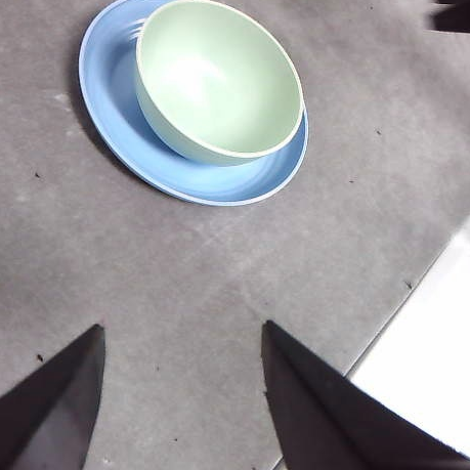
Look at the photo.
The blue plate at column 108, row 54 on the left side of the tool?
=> yes
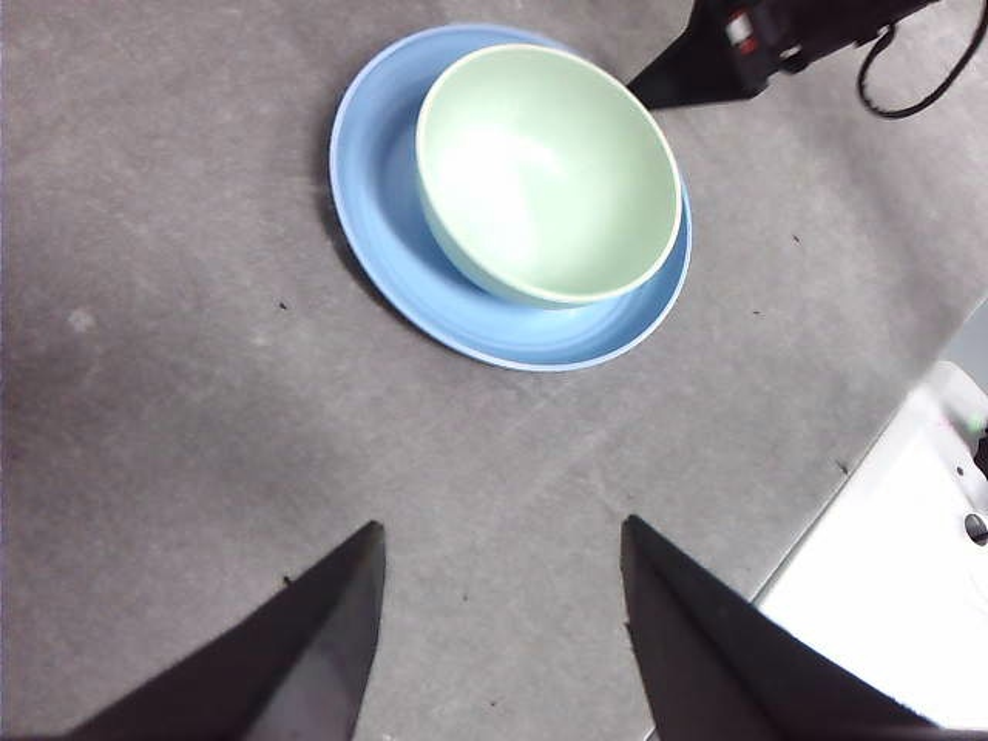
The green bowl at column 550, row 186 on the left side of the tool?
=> no
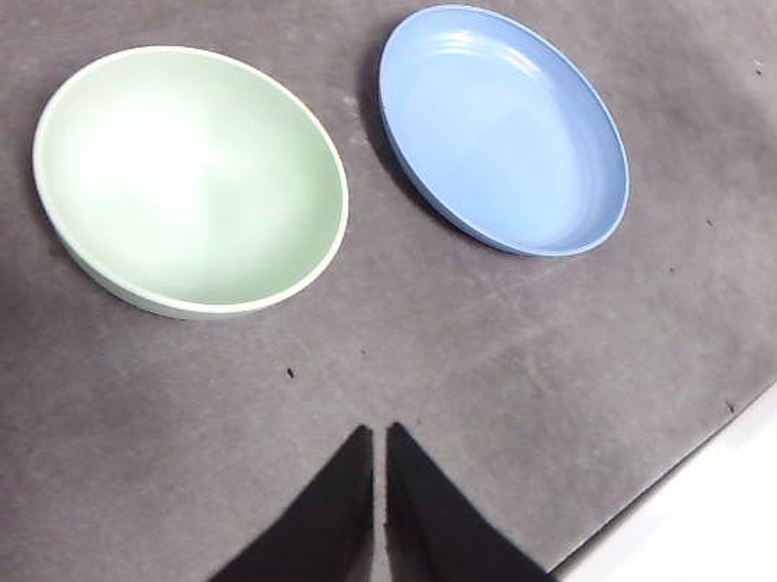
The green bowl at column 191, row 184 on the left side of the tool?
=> yes
